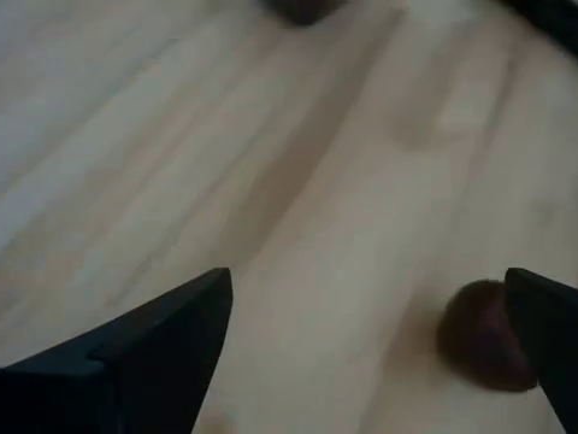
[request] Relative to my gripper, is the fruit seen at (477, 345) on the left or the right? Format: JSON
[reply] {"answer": "right"}
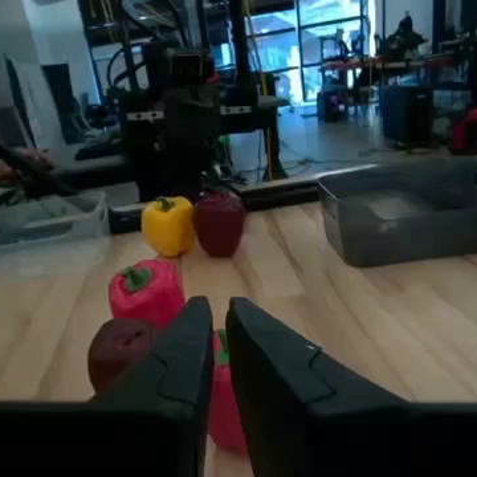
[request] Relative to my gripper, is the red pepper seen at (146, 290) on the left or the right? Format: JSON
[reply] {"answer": "left"}
